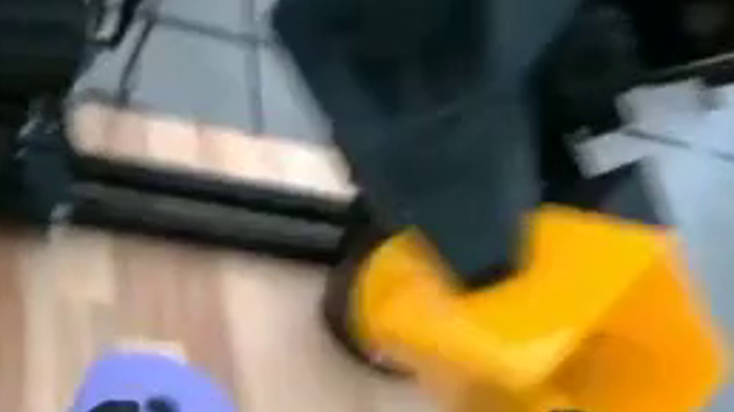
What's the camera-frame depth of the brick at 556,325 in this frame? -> ~13.6 centimetres
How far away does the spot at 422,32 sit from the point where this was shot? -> ~18.9 centimetres
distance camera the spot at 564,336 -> ~13.3 centimetres
